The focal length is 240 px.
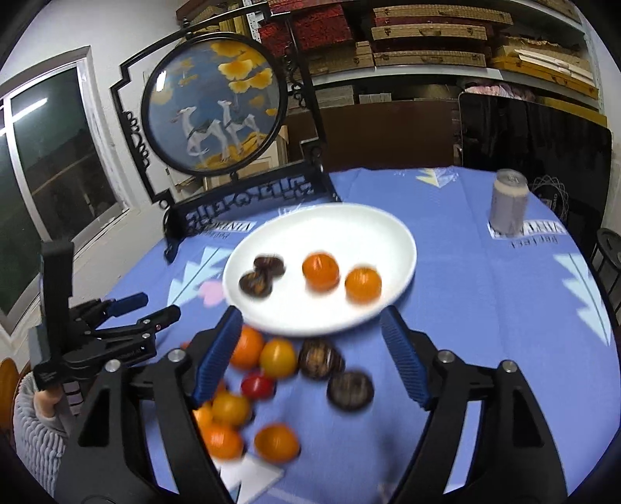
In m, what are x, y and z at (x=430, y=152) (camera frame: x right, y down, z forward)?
(0.546, -0.428, 0.927)

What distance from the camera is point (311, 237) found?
38.9 centimetres

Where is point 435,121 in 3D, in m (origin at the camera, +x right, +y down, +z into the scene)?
(0.549, -0.549, 0.843)

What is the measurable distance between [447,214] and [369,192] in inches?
6.95

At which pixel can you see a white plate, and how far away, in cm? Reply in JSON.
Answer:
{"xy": [349, 236], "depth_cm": 36.8}

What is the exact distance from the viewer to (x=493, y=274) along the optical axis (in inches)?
9.39

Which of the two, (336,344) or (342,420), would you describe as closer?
(342,420)

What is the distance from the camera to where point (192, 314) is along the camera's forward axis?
0.308m

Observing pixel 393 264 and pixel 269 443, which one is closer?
pixel 269 443

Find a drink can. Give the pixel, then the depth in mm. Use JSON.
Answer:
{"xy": [509, 207], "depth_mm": 256}

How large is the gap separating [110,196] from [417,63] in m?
1.734

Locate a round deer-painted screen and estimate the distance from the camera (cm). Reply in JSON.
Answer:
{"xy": [215, 104], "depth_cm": 37.4}

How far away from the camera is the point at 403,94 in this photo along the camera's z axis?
0.895 meters

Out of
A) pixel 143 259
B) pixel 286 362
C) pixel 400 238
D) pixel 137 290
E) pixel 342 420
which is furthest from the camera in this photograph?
pixel 143 259

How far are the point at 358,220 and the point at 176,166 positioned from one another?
38.1 cm

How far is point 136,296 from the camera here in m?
0.228

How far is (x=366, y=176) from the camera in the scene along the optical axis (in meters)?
0.553

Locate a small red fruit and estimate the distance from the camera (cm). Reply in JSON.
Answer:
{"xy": [256, 385], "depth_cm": 18.5}

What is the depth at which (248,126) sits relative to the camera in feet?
1.347

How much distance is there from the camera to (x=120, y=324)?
1.023ft

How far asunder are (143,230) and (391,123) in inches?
56.79
